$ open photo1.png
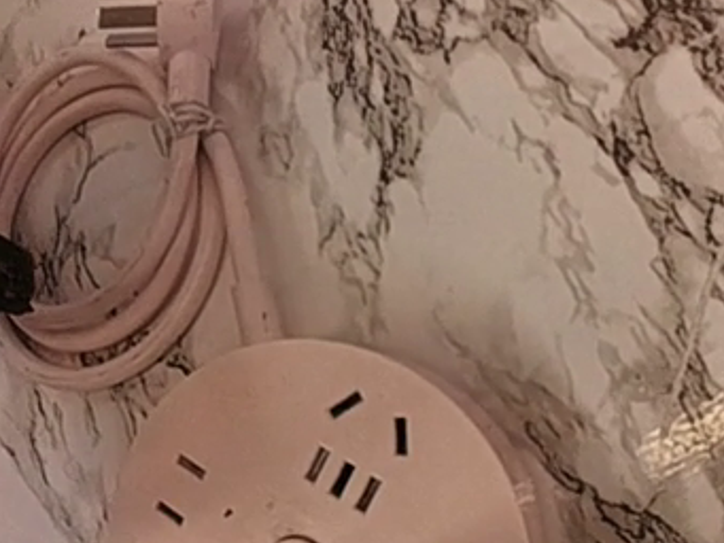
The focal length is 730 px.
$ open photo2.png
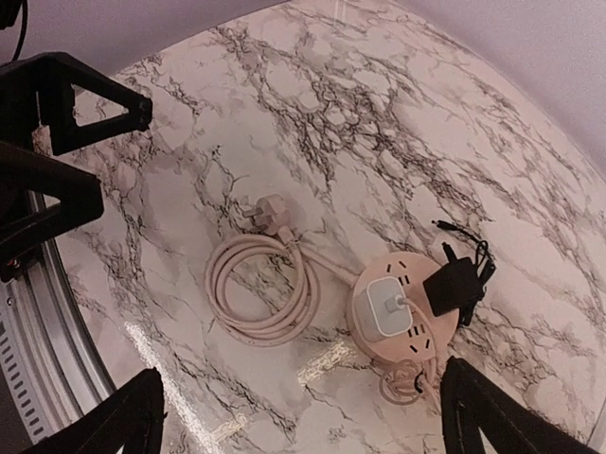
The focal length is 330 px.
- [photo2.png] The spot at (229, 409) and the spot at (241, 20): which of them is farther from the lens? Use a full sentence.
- Of the spot at (229, 409) and the spot at (241, 20), the more distant from the viewpoint is the spot at (241, 20).
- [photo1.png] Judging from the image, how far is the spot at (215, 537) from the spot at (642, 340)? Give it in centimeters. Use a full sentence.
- The spot at (642, 340) lies at a distance from the spot at (215, 537) of about 10.8 centimetres.
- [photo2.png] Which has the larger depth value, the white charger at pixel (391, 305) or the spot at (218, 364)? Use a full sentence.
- Of the white charger at pixel (391, 305) and the spot at (218, 364), the one sitting further away is the spot at (218, 364).
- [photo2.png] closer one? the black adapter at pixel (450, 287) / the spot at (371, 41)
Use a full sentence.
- Between the black adapter at pixel (450, 287) and the spot at (371, 41), the one more in the foreground is the black adapter at pixel (450, 287).
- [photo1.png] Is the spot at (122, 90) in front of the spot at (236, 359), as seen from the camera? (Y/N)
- N.
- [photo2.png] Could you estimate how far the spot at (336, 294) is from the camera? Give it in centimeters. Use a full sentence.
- By my estimate, the spot at (336, 294) is 29.6 centimetres from the camera.
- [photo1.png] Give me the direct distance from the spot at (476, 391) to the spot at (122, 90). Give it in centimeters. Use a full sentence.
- Taking depth into account, the spot at (476, 391) and the spot at (122, 90) are 14.4 centimetres apart.
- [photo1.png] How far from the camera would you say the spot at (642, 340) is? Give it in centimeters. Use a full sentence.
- From where the picture was taken, the spot at (642, 340) is about 16.3 centimetres away.
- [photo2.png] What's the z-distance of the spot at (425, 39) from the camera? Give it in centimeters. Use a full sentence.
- The distance from the camera to the spot at (425, 39) is 48.2 centimetres.
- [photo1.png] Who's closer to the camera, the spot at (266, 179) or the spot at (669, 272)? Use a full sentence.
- Of the spot at (266, 179) and the spot at (669, 272), nearest the camera position is the spot at (669, 272).
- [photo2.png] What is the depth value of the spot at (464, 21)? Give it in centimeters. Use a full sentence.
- Seen from the camera, the spot at (464, 21) lies at a depth of 47.1 centimetres.
